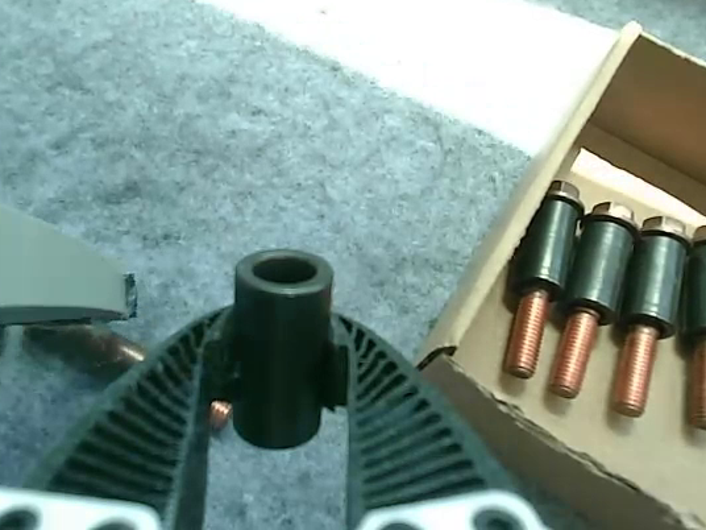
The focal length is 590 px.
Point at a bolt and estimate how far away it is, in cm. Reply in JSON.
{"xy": [543, 256], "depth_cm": 20.9}
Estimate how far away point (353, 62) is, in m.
0.265
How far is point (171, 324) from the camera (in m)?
0.199
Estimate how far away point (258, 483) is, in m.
0.180
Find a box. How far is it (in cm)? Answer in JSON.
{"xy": [643, 471], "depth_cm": 19.2}
